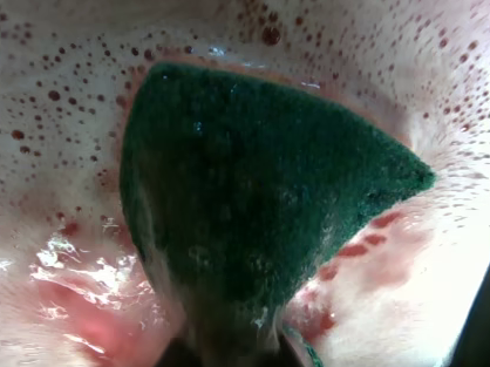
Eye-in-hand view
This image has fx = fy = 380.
What's the spacing between the jaw tips and the green sponge at (261, 172)? -> 4.4 cm.
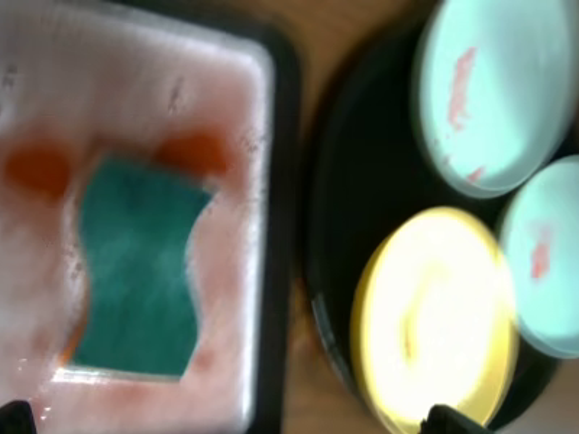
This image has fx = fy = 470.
What's the spacing between the jaw tips and the green sponge at (144, 204)? -> 20.2 cm.
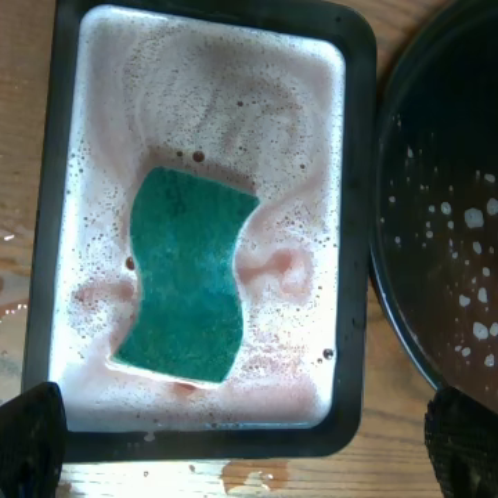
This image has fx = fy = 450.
What's the spacing between the jaw tips and the green sponge at (190, 215)? -> 18.3 cm.
